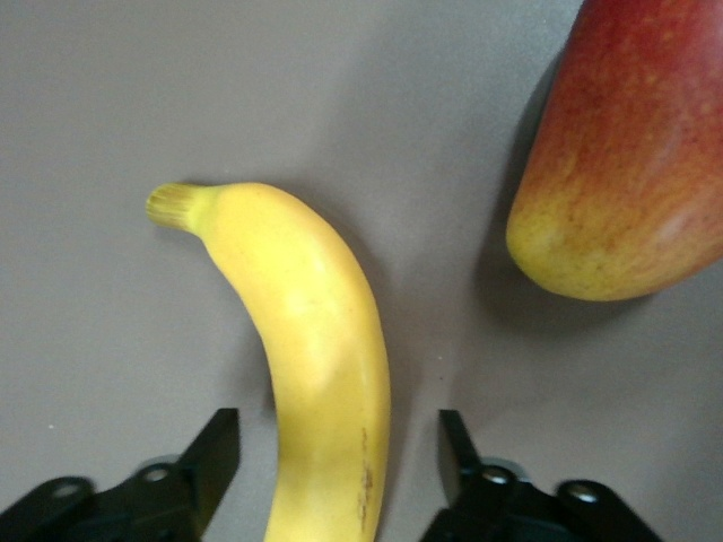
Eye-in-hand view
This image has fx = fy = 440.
distant one of point [618, 24], point [696, 282]: point [696, 282]
measured depth of the banana at [316, 350]: 13.1 centimeters
depth to point [180, 364]: 17.9 centimeters
Euclidean distance the banana at [316, 350] to point [147, 110]: 12.4 centimeters
point [97, 442] depth value: 18.8 centimeters
measured depth of point [147, 110]: 17.6 centimeters
point [696, 282] to point [97, 442] dist: 24.1 centimeters
point [679, 184] distance to camera: 9.7 centimeters
